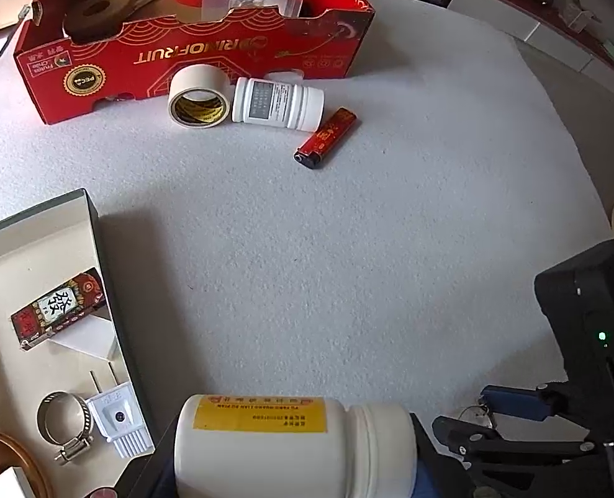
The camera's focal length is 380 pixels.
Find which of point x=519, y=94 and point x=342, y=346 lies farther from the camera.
point x=519, y=94
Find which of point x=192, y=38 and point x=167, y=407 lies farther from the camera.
point x=192, y=38
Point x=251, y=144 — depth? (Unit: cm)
30.6 centimeters
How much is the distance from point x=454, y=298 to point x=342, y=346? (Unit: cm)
10.5 centimeters
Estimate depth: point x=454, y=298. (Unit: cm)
29.0 centimeters
